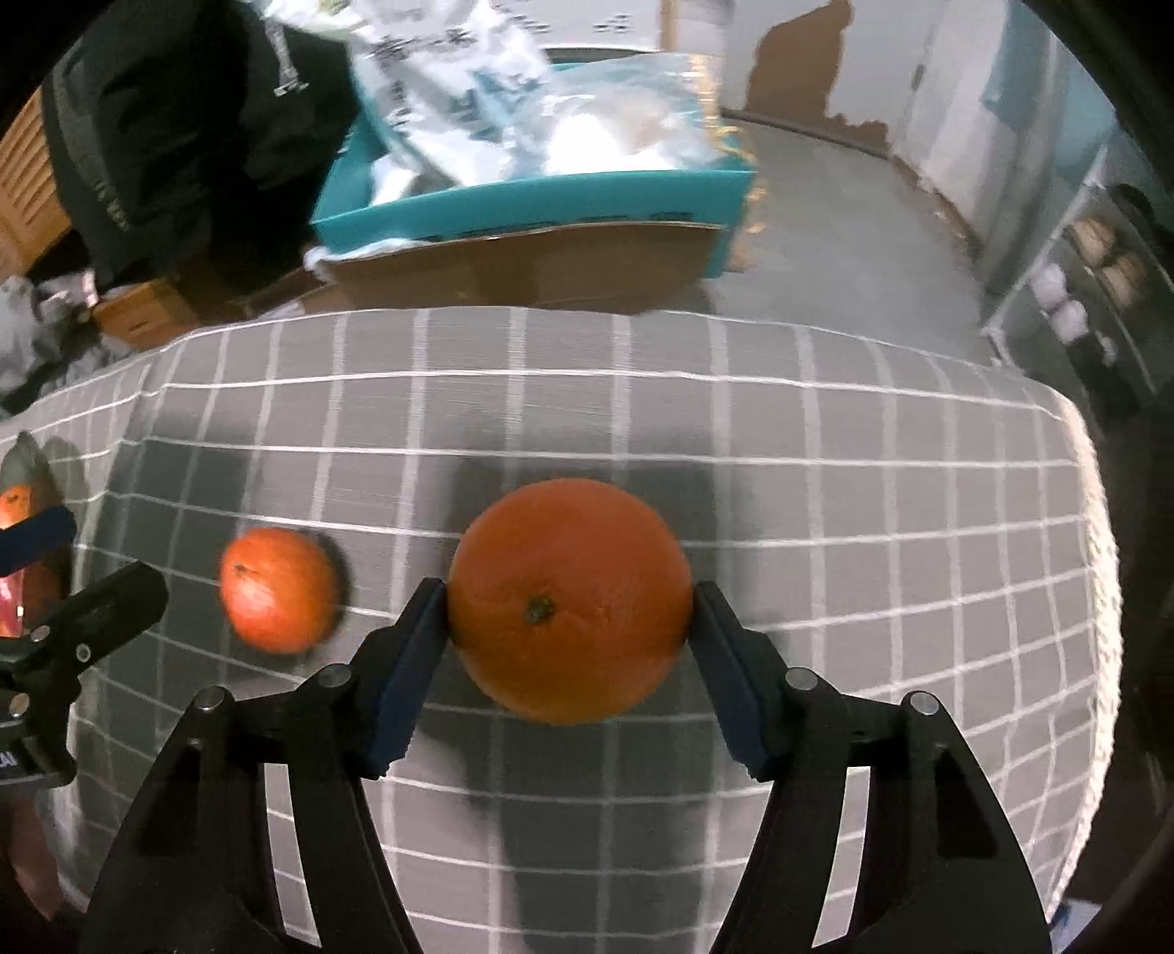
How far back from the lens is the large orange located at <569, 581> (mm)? Somewhere near 94 mm.
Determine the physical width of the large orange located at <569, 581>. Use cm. Approximately 5.9 cm.
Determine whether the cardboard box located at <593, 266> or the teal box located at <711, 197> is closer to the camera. the teal box
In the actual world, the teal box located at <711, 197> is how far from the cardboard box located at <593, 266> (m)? approx 0.116 m
